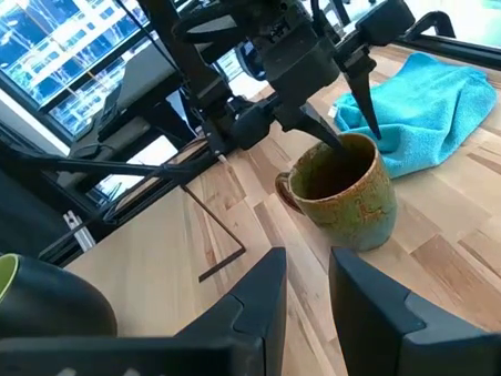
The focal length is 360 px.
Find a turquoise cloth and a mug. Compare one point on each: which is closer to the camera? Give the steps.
Turquoise cloth: pixel (433, 101), depth ≈ 49.1 cm
Mug: pixel (353, 194), depth ≈ 34.1 cm
Depths: 34.1 < 49.1
Answer: mug
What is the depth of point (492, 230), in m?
0.361
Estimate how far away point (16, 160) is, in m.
0.654
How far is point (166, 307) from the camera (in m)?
0.306
